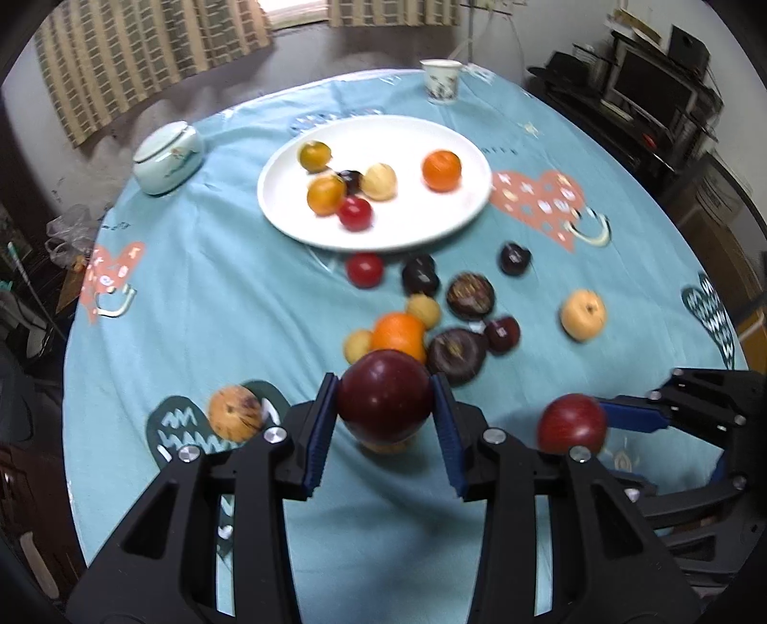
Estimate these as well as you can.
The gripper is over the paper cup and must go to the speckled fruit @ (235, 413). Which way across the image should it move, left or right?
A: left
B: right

A

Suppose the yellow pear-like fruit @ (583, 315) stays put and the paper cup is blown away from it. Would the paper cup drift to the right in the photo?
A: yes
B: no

B

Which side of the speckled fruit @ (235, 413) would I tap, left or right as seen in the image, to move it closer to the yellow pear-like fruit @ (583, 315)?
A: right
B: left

B

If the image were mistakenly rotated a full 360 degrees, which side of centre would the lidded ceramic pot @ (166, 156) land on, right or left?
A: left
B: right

A

